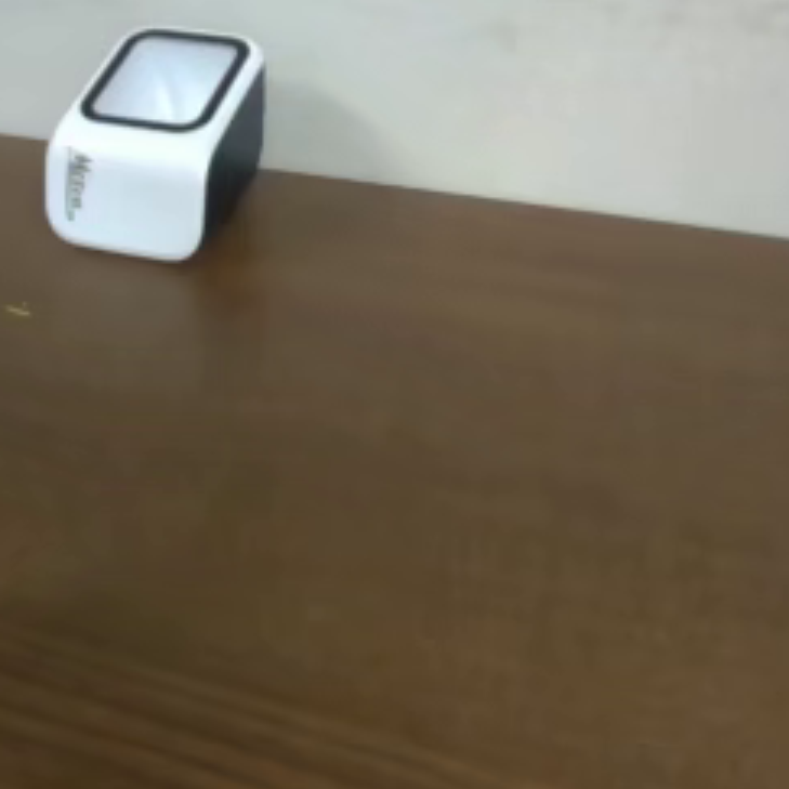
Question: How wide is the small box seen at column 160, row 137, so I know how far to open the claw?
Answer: 0.111 m

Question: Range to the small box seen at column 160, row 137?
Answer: 0.534 m

